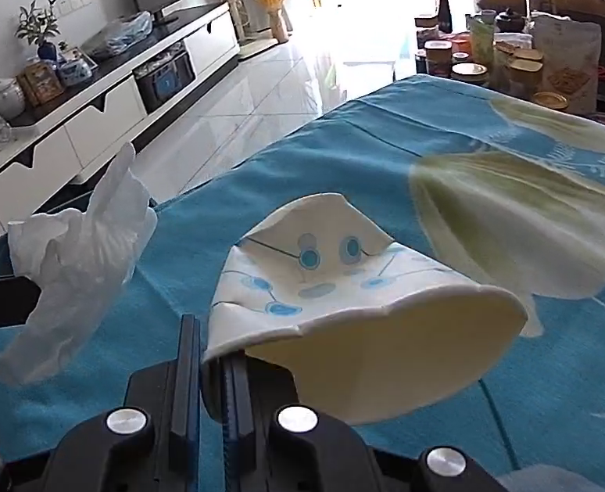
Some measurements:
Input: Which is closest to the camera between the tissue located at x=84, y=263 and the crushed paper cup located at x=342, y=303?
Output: crushed paper cup
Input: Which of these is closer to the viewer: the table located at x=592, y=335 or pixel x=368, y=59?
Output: table located at x=592, y=335
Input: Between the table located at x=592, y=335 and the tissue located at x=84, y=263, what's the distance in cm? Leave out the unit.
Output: 22.4
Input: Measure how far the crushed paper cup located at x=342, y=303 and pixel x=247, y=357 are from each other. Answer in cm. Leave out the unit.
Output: 2.9
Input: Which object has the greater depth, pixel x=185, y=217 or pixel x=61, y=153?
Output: pixel x=61, y=153
